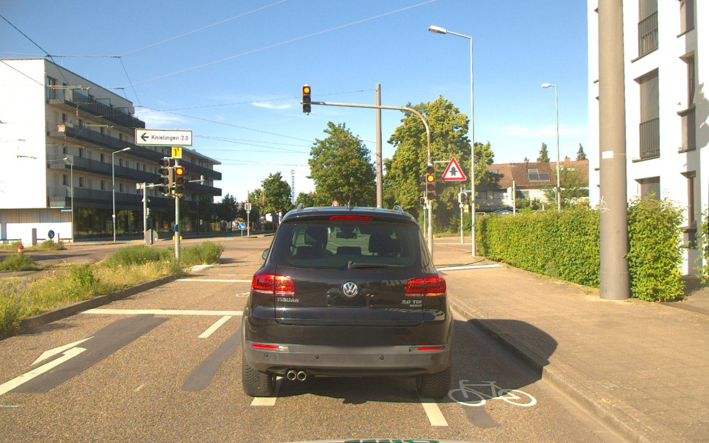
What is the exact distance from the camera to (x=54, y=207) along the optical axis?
5572 centimetres

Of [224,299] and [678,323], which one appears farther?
[224,299]

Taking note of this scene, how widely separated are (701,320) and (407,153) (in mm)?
41094

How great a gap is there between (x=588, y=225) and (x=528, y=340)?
20.6 feet

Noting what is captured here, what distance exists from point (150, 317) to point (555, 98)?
2723 cm

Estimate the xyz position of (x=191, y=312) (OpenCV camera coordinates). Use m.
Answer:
(-2.88, 1.53, 10.13)

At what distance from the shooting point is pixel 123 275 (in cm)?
1423

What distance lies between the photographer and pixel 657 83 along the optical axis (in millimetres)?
16948

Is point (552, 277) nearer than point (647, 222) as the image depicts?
No

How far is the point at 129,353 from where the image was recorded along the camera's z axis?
689 centimetres

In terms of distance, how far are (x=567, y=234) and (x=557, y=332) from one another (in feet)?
21.5

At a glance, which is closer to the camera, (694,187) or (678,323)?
(678,323)

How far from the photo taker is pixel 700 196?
1461cm

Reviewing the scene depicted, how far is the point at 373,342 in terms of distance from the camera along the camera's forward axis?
489cm

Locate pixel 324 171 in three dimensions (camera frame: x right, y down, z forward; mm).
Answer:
(-3989, -5011, 66902)

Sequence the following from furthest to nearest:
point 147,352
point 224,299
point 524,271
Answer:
point 524,271 > point 224,299 > point 147,352

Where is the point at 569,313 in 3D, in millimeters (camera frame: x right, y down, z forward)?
(3244, 1413, 9229)

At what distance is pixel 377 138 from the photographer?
51.7 m

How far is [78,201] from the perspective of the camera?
57792 millimetres

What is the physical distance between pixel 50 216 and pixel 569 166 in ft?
173

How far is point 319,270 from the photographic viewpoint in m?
4.72

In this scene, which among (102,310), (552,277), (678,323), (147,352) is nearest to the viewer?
(147,352)

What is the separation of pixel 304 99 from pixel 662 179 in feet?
35.5
